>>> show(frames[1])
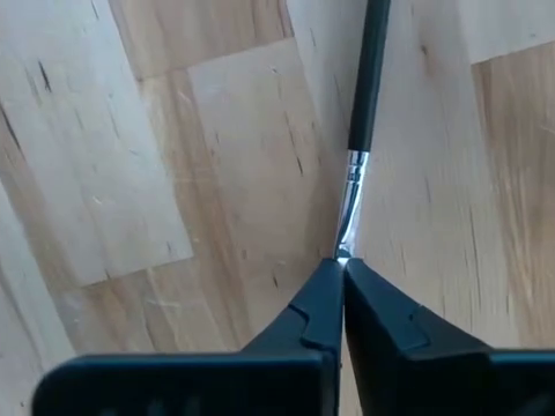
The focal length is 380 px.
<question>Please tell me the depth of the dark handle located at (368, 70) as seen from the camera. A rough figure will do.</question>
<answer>82 millimetres</answer>
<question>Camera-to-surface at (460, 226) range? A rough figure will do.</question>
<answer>88 millimetres</answer>
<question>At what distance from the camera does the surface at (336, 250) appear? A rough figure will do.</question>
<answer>91 millimetres</answer>
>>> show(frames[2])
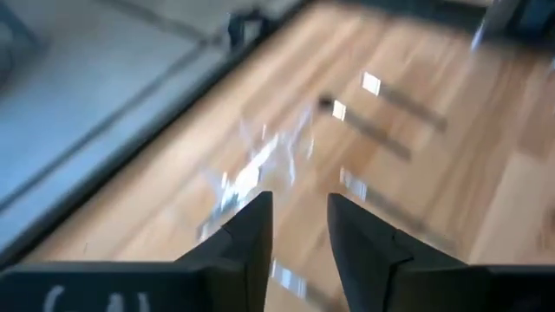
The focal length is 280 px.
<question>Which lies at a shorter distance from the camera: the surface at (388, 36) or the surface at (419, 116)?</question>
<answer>the surface at (419, 116)</answer>
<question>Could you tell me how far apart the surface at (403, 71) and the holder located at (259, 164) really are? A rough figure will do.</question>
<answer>262 millimetres</answer>
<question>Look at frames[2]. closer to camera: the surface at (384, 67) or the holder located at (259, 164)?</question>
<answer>the holder located at (259, 164)</answer>
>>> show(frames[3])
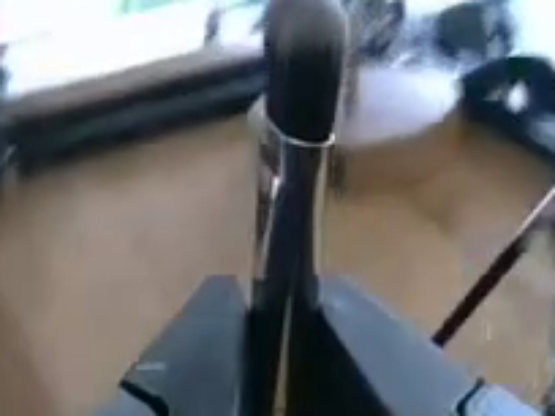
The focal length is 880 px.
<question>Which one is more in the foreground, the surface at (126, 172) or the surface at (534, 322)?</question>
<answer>the surface at (534, 322)</answer>
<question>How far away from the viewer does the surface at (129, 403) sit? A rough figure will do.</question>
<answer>72 millimetres</answer>
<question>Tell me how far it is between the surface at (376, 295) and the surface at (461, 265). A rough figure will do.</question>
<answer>52 millimetres</answer>
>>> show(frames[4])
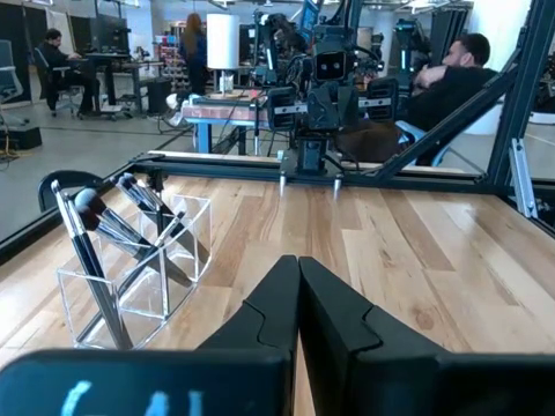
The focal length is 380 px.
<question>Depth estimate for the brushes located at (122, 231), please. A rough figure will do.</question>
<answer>350 millimetres</answer>
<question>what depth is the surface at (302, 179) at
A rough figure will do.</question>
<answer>742 millimetres</answer>
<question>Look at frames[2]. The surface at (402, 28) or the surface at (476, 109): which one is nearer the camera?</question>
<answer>the surface at (476, 109)</answer>
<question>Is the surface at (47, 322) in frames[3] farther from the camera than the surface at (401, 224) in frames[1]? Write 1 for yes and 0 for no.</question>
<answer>1</answer>
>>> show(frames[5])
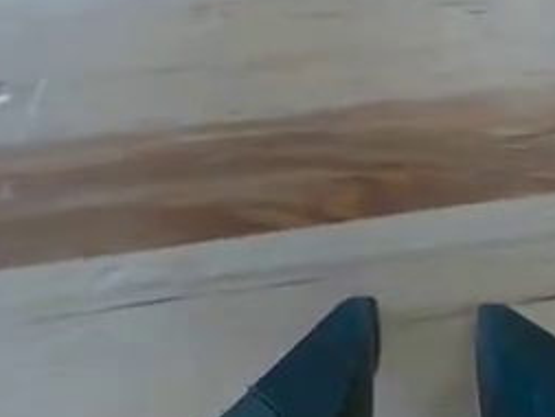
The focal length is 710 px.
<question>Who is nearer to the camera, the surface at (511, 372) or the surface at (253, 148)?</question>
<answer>the surface at (511, 372)</answer>
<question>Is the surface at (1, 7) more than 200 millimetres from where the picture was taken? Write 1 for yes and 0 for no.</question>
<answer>0</answer>
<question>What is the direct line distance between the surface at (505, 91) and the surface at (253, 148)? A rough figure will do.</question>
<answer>38 millimetres</answer>
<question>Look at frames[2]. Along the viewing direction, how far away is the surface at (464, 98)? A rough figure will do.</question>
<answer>381 millimetres</answer>
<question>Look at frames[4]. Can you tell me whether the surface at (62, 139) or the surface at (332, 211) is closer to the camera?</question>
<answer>the surface at (332, 211)</answer>
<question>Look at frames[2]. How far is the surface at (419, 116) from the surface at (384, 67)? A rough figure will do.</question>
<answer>107 millimetres</answer>
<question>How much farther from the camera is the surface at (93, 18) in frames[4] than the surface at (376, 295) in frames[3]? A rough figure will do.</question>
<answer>3846 millimetres</answer>
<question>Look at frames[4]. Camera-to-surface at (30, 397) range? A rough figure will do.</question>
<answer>35 millimetres</answer>
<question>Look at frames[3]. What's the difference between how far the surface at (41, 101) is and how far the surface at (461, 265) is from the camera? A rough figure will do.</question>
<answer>212 millimetres</answer>
